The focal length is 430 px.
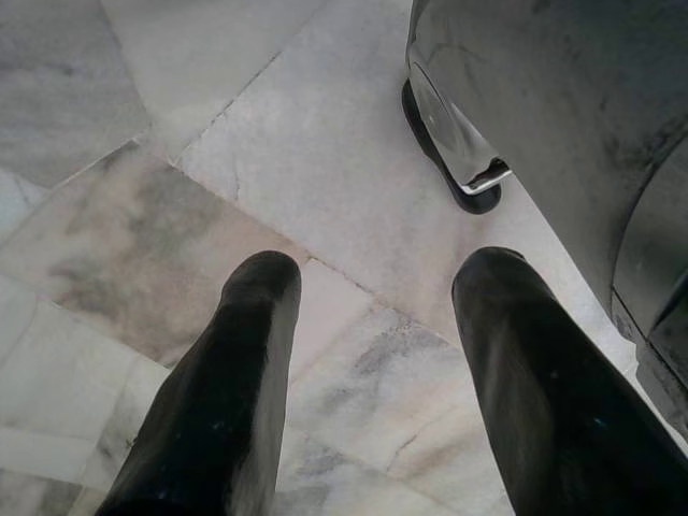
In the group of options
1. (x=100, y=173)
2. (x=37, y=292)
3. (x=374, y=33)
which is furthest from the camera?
(x=37, y=292)

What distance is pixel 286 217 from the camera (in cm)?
57.7

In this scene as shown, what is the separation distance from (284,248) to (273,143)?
14.0 centimetres

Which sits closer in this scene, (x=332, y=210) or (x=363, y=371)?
(x=332, y=210)

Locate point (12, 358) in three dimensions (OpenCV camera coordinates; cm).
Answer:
(-53.7, 15.2, 68.4)

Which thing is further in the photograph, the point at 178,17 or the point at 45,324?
the point at 45,324

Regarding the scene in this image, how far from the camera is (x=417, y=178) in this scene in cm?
55.2

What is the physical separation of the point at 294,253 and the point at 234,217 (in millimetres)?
92

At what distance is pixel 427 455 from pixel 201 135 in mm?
584

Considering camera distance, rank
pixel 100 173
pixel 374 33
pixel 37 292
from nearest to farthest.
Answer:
pixel 374 33 → pixel 100 173 → pixel 37 292

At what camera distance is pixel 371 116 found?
1.739 ft

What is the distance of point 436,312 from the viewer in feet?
1.993

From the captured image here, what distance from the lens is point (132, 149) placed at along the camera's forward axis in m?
0.556

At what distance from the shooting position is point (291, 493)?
742mm

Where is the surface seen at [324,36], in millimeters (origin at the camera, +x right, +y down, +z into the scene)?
(-28, -265, 501)

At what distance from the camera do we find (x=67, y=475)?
2.533 ft

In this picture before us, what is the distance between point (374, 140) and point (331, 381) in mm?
356

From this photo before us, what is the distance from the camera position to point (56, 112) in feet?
1.788

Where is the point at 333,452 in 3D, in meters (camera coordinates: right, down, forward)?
(-0.023, 0.308, 0.702)

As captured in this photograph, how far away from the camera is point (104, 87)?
1.742 ft

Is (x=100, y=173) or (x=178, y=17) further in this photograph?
(x=100, y=173)

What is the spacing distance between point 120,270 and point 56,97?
237 millimetres

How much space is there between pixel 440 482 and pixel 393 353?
0.256 metres
